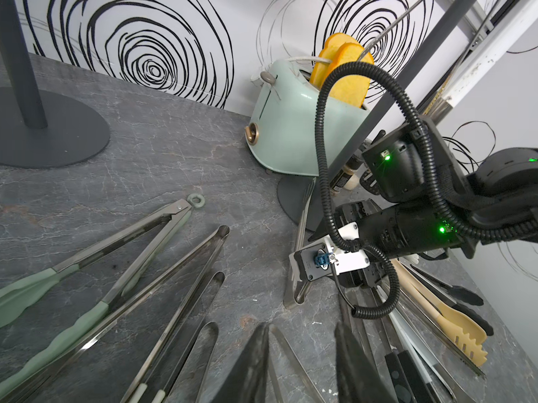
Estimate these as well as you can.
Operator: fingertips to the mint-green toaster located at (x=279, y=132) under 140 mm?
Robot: No.
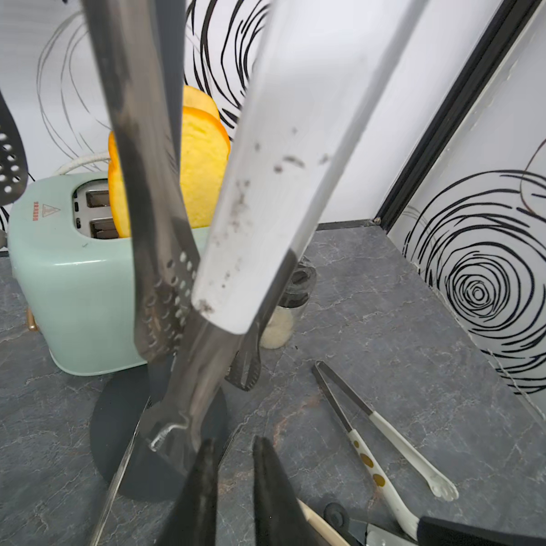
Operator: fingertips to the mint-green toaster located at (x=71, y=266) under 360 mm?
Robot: Yes.
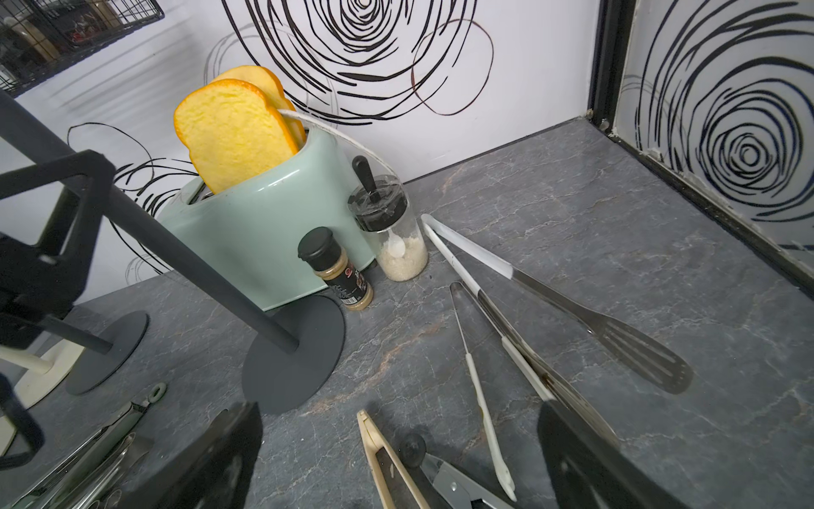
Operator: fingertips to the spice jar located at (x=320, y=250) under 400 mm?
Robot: Yes.
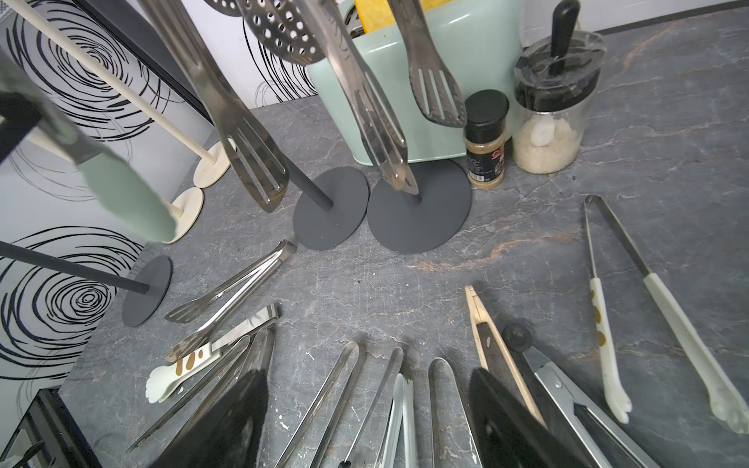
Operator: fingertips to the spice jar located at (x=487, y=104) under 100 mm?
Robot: No.
